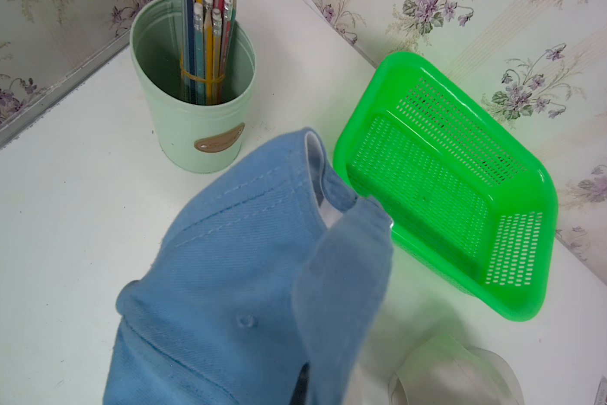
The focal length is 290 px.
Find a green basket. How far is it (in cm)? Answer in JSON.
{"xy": [466, 194], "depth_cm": 54.7}
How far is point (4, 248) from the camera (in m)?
0.300
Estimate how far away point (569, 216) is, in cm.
60.9
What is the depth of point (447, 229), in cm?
51.2
